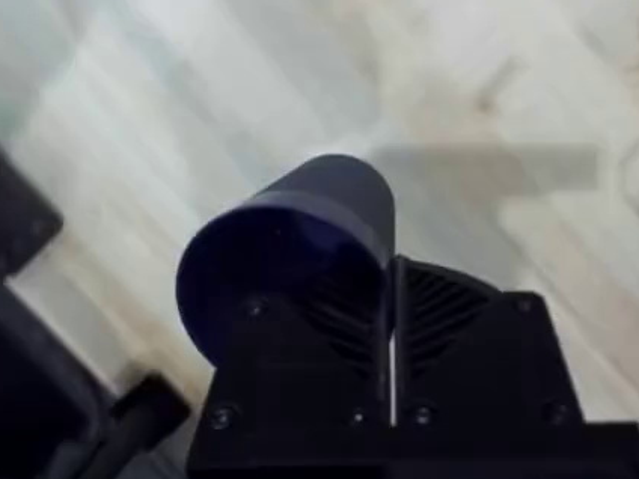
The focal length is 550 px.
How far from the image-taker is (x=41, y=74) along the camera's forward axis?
0.43 metres

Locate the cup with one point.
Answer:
[296, 261]

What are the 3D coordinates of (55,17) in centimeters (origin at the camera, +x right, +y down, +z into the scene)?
(-19.2, -16.4, 42.4)

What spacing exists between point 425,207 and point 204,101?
183 mm

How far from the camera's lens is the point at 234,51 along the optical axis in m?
0.41

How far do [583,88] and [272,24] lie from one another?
232 mm

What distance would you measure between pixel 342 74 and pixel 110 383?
308 mm

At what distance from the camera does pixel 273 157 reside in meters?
0.42

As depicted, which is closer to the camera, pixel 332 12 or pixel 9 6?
pixel 332 12

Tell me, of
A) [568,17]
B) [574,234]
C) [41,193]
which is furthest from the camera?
[41,193]

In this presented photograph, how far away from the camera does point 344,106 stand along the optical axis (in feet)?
1.33

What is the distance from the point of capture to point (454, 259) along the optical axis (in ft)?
1.36

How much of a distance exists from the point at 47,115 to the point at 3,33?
0.214ft

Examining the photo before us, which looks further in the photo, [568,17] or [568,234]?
[568,234]

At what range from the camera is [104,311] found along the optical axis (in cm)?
46.2

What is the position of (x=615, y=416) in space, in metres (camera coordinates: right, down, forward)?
(0.235, 0.141, 0.418)

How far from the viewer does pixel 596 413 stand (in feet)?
1.37

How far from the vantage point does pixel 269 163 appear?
0.42 metres
